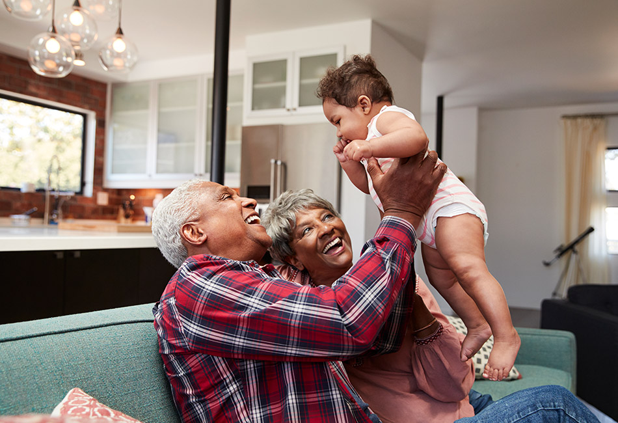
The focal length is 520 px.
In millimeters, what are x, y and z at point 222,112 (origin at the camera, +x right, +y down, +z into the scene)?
(-483, -552, 2914)

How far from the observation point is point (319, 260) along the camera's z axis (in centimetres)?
162

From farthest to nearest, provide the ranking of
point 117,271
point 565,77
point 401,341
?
point 565,77 → point 117,271 → point 401,341

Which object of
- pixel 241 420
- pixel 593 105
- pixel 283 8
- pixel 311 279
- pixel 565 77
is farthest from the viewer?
pixel 593 105

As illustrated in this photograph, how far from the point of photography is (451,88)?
6527 mm

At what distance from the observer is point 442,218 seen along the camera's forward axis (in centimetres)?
131

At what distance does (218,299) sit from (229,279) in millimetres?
54

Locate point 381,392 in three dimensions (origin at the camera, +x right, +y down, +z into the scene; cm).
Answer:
(20, 49, 142)

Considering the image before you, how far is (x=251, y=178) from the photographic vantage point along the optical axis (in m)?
4.85

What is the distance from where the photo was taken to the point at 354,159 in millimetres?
1183

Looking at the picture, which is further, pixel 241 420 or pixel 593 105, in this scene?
pixel 593 105

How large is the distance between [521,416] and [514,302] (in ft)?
22.7

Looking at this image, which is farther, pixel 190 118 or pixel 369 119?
pixel 190 118

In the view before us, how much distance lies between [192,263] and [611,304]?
3230 millimetres

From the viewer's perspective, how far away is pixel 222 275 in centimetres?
111

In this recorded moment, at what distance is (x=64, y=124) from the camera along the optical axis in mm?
5934

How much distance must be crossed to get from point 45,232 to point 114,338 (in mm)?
2120

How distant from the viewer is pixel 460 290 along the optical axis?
1419 millimetres

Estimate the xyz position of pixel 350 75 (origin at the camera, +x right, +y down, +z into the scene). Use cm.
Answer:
(12, -40, 154)

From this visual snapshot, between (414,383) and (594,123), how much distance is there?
687 centimetres

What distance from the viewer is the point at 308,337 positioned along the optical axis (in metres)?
1.03

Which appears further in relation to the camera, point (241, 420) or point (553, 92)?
point (553, 92)

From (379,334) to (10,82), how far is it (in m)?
5.38
